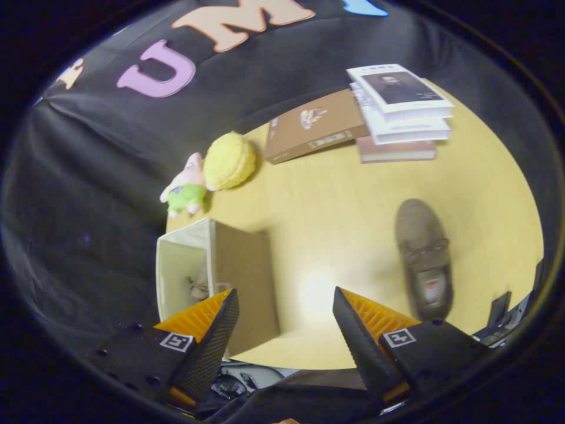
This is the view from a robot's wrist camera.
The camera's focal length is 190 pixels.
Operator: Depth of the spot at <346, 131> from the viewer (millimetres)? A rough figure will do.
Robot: Approx. 355 mm
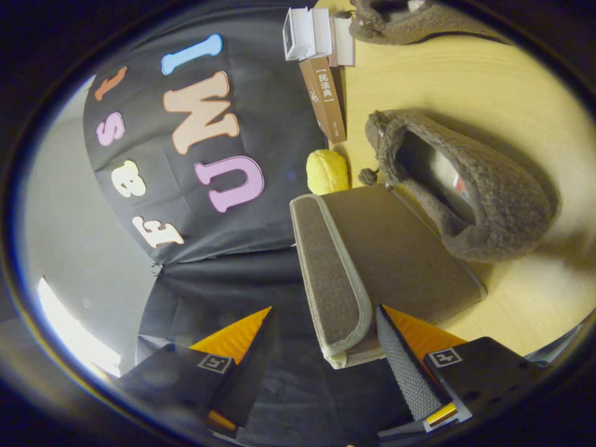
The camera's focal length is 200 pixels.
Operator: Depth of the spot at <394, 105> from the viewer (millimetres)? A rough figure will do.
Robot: Approx. 222 mm
